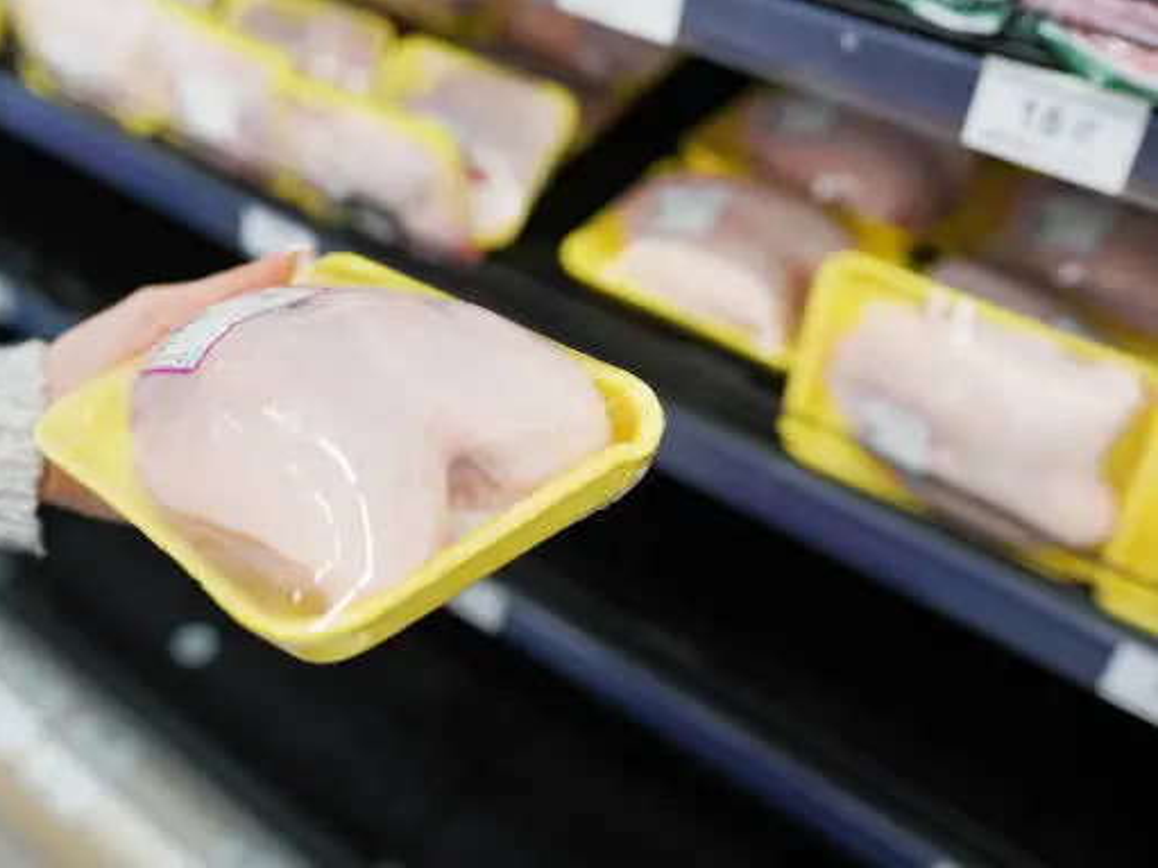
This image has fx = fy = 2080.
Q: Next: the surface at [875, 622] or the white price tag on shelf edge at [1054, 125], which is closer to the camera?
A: The white price tag on shelf edge at [1054, 125]
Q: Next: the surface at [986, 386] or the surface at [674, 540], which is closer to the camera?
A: The surface at [986, 386]
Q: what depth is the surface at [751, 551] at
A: 123.0 centimetres
